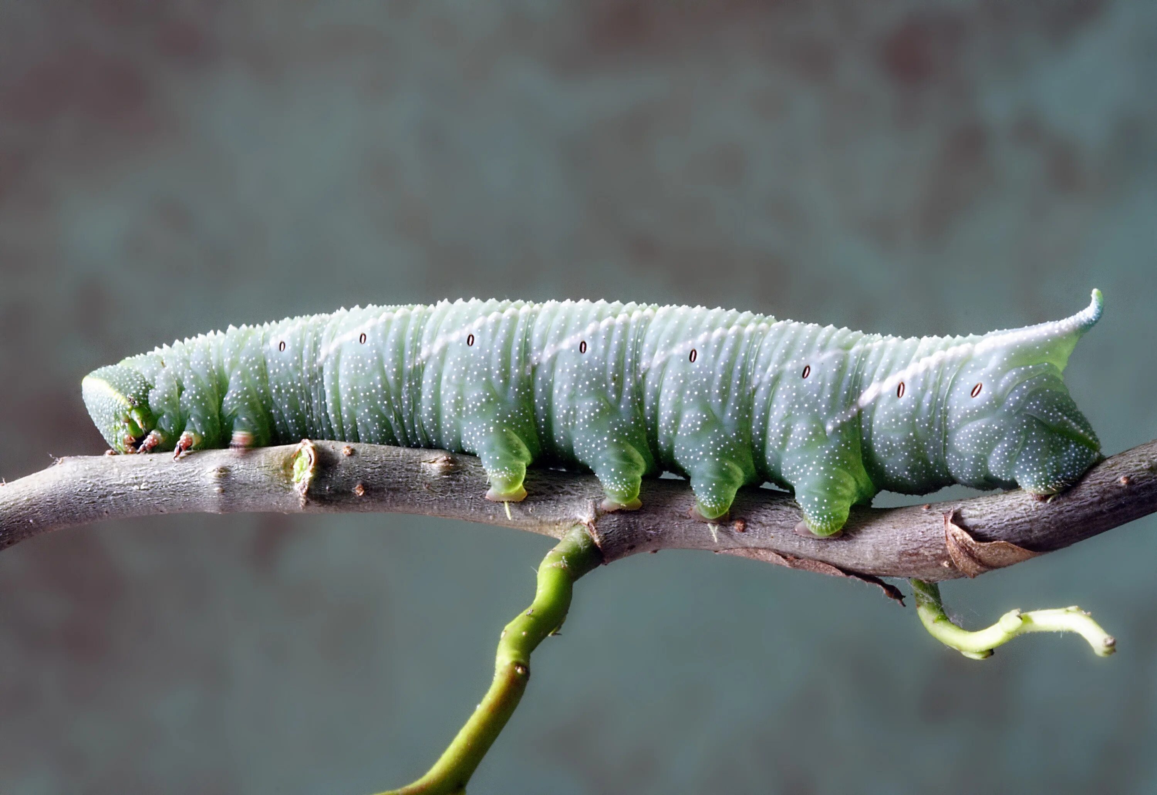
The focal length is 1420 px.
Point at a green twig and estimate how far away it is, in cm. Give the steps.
Pixel: (1004, 626)
Opposite edges: (916, 612), (1111, 636)
Size in the image = sqrt((1111 - 916)^2 + (636 - 612)^2) = 196 px
Physical size ≈ 1.4 cm
Distance = focal length * physical size / size in the image = 1420 * 1.4 / 196 = 10.1 cm
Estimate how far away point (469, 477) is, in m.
0.112
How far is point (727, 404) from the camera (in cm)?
10.9
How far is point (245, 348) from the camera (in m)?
0.120
